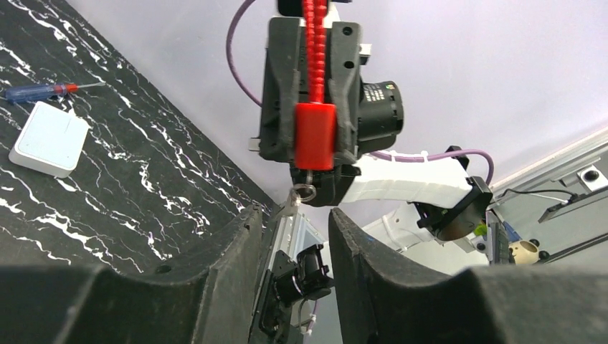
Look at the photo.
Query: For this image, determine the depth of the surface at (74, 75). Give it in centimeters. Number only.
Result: 54.7
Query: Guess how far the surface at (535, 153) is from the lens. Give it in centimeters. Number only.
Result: 73.0
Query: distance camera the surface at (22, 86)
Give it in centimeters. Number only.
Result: 45.5
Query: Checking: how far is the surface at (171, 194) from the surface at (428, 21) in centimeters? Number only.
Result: 59.9
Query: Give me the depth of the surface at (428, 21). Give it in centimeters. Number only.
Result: 60.6
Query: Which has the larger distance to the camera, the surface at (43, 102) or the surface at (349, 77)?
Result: surface at (43, 102)
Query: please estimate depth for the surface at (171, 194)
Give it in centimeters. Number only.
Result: 57.0
